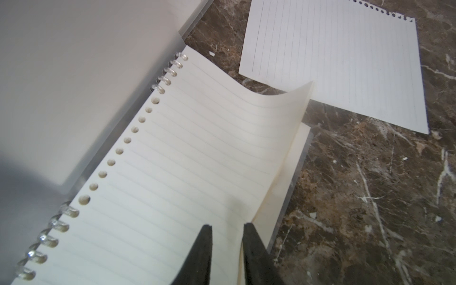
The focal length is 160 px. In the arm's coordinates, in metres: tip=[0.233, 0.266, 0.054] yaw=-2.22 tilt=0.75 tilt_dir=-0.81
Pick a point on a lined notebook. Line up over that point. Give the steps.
Lined notebook: at (190, 166)
Where the gripper would land: (221, 220)
Gap right in the picture ~ -0.028 m
Gap up in the picture ~ 0.040 m
Picture right, in the arm's axes = (cos(yaw), sin(yaw)) = (cos(-2.22), sin(-2.22)) = (-0.605, -0.797)
Picture up, in the arm's axes = (-sin(yaw), cos(yaw)) = (0.797, -0.605)
Move = gap right * picture right + gap up * picture up = -0.028 * (-0.605, -0.797) + 0.040 * (0.797, -0.605) = (0.049, -0.002) m
New position = tip + move = (0.233, 0.266) + (0.049, -0.002) = (0.282, 0.264) m
Distance to move = sqrt(0.049**2 + (-0.002)**2) = 0.049 m
Lined up to begin with (within 0.02 m)? 0.049 >= 0.02, so no
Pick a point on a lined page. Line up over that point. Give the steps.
Lined page: at (342, 44)
Where the gripper would land: (221, 220)
Gap right in the picture ~ 0.156 m
Gap up in the picture ~ 0.195 m
Picture right, in the arm's axes = (cos(yaw), sin(yaw)) = (cos(-2.22), sin(-2.22)) = (-0.605, -0.797)
Picture up, in the arm's axes = (-sin(yaw), cos(yaw)) = (0.797, -0.605)
Move = gap right * picture right + gap up * picture up = 0.156 * (-0.605, -0.797) + 0.195 * (0.797, -0.605) = (0.061, -0.242) m
New position = tip + move = (0.233, 0.266) + (0.061, -0.242) = (0.294, 0.024) m
Distance to move = sqrt(0.061**2 + (-0.242)**2) = 0.250 m
Lined up to begin with (within 0.02 m)? 0.250 >= 0.02, so no
